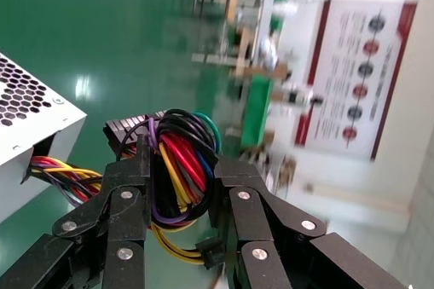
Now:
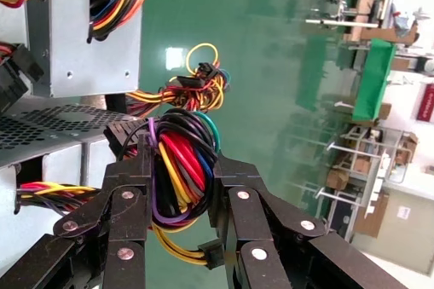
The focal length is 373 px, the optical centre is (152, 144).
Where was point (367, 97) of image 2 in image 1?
[251, 125]
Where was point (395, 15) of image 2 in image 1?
[263, 57]
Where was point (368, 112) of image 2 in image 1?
[253, 139]
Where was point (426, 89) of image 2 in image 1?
[300, 118]
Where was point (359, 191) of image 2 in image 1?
hidden
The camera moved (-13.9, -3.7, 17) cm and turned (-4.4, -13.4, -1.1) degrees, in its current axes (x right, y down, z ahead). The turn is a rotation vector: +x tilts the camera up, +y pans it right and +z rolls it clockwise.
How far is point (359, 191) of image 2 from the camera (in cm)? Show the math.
In image 1: hidden, so can't triangulate
Depth ≈ 791.2 cm
